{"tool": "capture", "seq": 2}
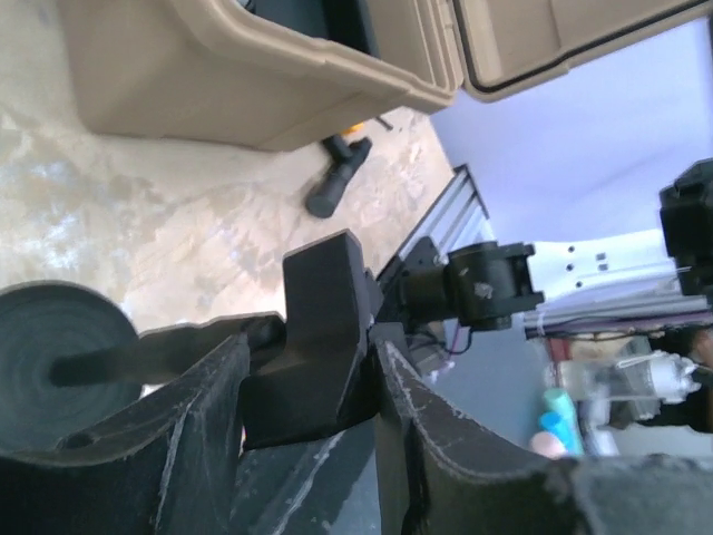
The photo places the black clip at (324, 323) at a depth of 15.2 cm.
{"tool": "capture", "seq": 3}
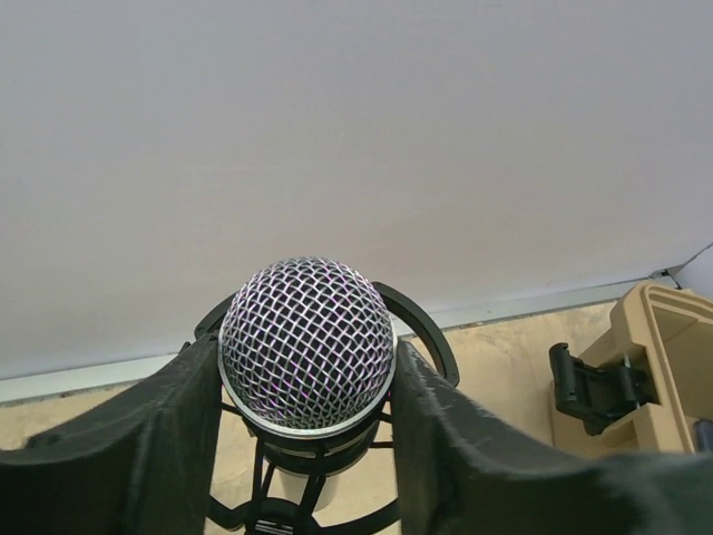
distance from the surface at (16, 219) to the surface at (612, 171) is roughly 47.8 cm
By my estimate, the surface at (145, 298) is 39.5 cm from the camera.
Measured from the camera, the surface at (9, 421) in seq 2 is 24.7 cm away.
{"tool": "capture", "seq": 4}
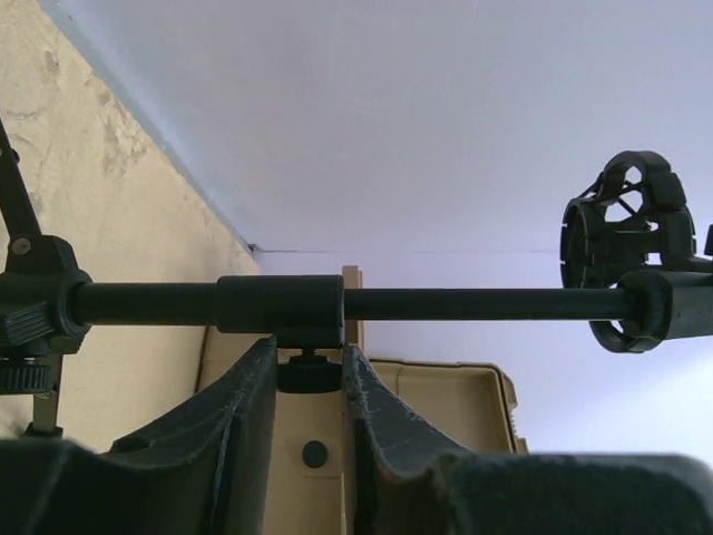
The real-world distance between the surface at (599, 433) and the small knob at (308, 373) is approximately 90.6 cm.
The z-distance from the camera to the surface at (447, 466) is 3.4 cm.
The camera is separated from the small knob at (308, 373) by 13.8 cm.
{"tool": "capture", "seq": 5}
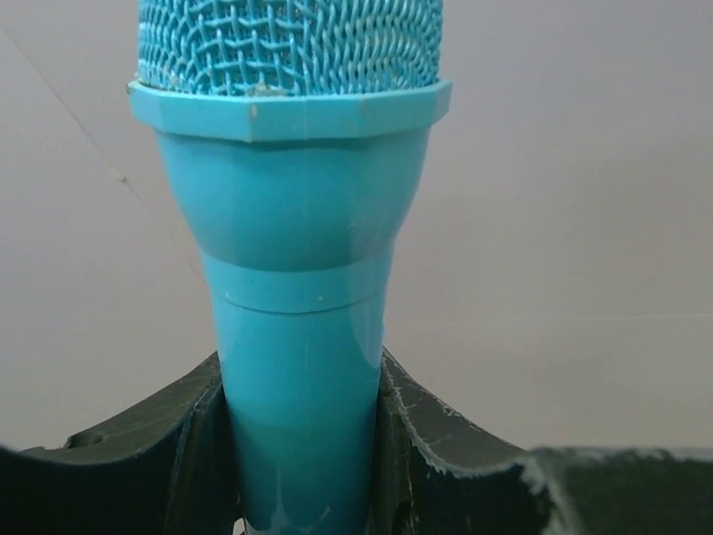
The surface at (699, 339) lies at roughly 23.4 cm from the camera.
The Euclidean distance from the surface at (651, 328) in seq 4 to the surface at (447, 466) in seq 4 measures 14.1 cm.
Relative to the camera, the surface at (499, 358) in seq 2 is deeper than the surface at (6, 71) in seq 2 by 45.7 cm.
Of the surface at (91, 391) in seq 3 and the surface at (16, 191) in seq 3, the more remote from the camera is the surface at (91, 391) in seq 3.
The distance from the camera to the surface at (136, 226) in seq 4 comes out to 35.5 cm.
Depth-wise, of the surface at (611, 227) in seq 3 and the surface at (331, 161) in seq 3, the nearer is the surface at (331, 161) in seq 3.
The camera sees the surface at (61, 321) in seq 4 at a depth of 13.8 cm.
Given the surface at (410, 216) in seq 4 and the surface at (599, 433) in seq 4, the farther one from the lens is the surface at (599, 433) in seq 4.
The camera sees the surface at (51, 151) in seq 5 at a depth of 26.1 cm.
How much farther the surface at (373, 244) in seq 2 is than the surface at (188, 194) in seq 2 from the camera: 18.3 cm.
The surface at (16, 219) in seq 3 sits 29.2 cm from the camera.
